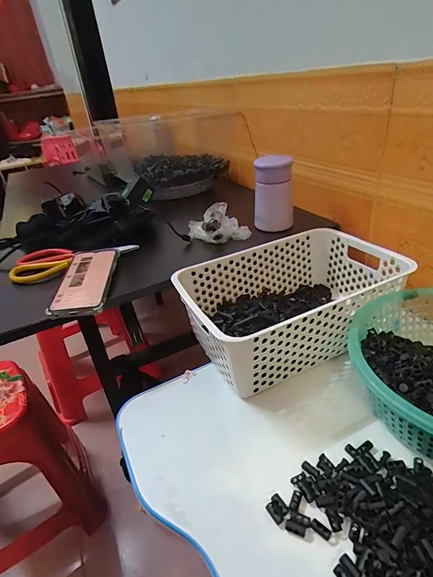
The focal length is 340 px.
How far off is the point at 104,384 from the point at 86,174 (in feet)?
2.700

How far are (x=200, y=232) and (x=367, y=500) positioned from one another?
46.3cm

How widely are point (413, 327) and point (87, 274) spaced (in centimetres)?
48.2

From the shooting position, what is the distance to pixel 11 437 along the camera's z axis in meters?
0.727

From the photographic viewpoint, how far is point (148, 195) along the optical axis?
0.733 metres

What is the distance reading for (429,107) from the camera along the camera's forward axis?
0.449 m

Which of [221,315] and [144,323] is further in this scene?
[144,323]

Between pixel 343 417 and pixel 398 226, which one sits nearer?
pixel 343 417

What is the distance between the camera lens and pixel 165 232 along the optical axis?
754 millimetres

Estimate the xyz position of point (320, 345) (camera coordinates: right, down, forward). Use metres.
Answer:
(0.137, 0.075, 0.452)

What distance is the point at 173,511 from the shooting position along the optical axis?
1.114 feet

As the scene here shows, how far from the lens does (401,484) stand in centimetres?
32.7

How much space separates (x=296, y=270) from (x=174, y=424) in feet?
1.140

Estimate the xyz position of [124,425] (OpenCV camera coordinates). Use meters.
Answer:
(-0.116, 0.171, 0.431)

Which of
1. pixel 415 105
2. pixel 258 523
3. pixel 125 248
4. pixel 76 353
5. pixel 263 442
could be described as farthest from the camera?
pixel 76 353

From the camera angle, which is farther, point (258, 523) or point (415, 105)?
point (415, 105)

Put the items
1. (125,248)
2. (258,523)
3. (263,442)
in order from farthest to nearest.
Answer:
(125,248) > (263,442) > (258,523)

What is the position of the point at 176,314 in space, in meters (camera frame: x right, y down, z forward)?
(-0.188, 0.121, 1.593)

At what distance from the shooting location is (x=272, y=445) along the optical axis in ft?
1.267

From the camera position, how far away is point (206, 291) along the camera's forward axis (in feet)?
1.846

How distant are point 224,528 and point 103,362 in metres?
0.474

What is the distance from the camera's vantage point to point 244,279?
1.921 ft

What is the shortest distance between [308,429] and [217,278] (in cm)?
26.4
